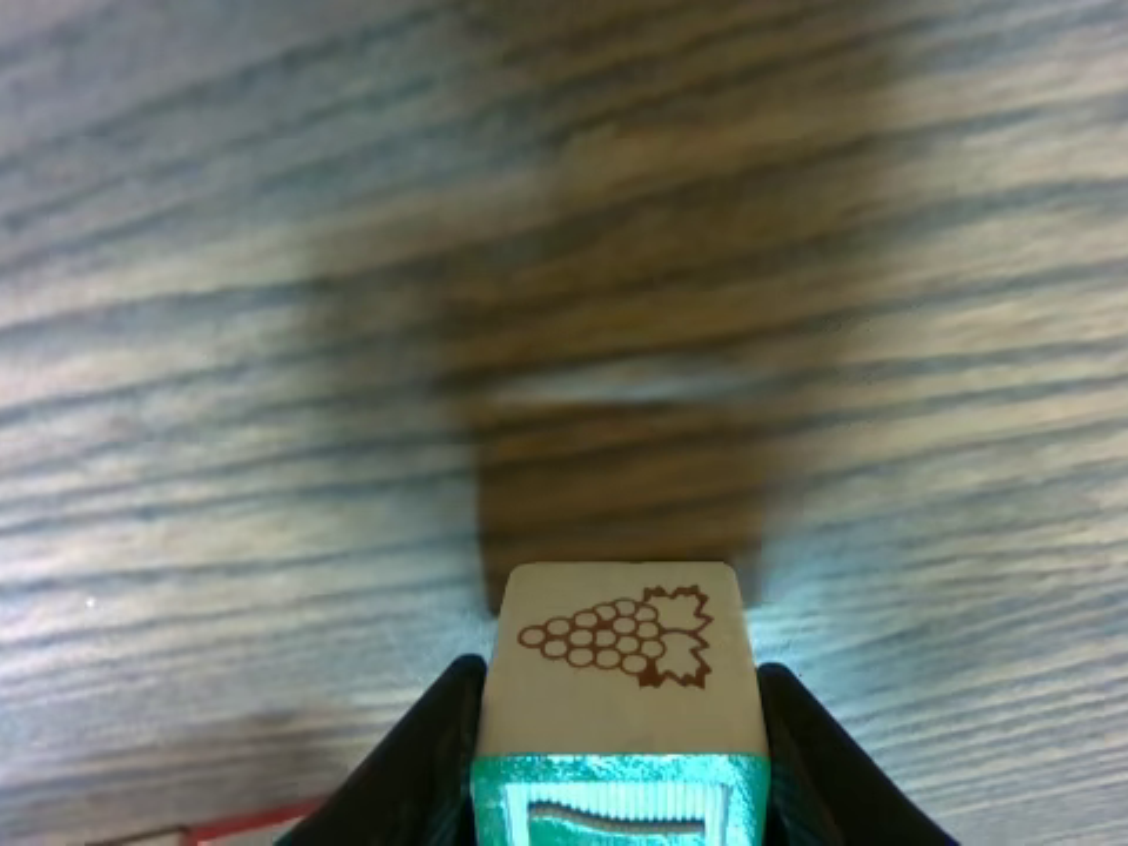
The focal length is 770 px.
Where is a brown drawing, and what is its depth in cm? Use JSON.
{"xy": [635, 635], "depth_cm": 9.0}
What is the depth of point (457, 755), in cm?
7.2
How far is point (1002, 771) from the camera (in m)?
0.123
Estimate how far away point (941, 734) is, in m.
0.119
